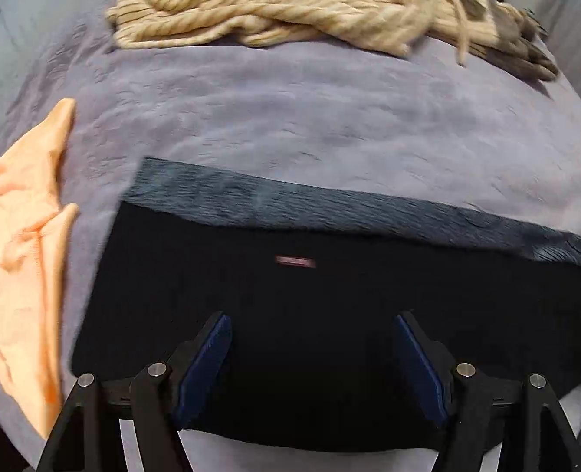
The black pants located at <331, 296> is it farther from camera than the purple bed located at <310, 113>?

No

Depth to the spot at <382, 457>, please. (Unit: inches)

Approx. 4.7 inches

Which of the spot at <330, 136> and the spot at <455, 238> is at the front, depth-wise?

The spot at <455, 238>

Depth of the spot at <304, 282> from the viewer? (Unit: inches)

Approx. 7.0 inches

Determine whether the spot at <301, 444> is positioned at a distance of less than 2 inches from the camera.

No

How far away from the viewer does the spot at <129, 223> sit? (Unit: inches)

Approx. 7.5 inches

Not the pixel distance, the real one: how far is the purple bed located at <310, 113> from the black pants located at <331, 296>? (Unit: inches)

Approx. 6.5 inches

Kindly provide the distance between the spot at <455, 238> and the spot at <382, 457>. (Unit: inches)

Approx. 6.9 inches

